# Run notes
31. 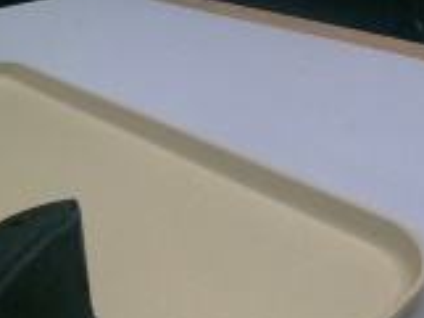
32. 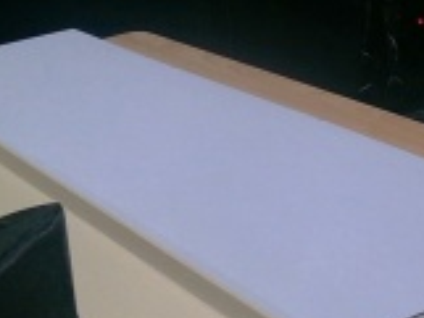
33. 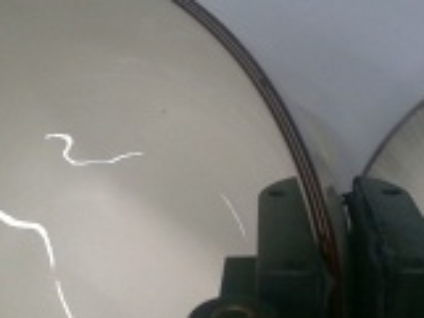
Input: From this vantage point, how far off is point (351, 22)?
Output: The camera is 10.4 inches from point (351, 22).
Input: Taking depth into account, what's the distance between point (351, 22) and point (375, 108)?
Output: It's about 1.7 inches.
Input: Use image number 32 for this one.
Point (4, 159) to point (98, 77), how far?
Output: Roughly 7.6 inches in a straight line.
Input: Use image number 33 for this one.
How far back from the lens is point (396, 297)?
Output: It's about 2.7 inches away.
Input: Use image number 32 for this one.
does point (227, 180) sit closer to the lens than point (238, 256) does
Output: Nope
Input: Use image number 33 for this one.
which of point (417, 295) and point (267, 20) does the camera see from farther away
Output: point (267, 20)
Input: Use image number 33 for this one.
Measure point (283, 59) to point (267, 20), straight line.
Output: Roughly 0.9 inches.
